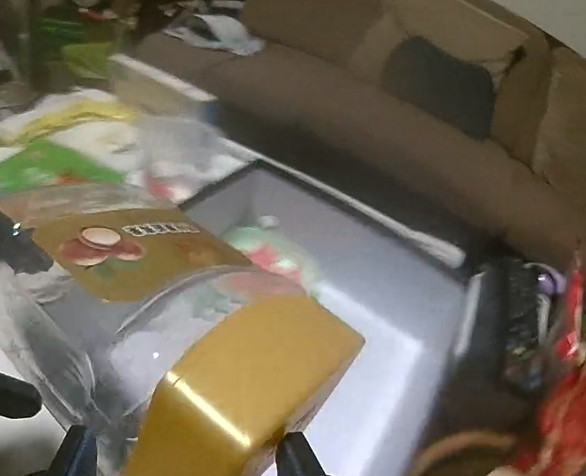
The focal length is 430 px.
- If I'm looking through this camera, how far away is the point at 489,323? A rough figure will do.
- 16 in
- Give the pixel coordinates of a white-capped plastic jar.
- not in frame
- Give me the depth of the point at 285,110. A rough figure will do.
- 46 in
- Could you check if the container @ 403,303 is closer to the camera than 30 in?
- yep
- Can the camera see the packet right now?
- yep
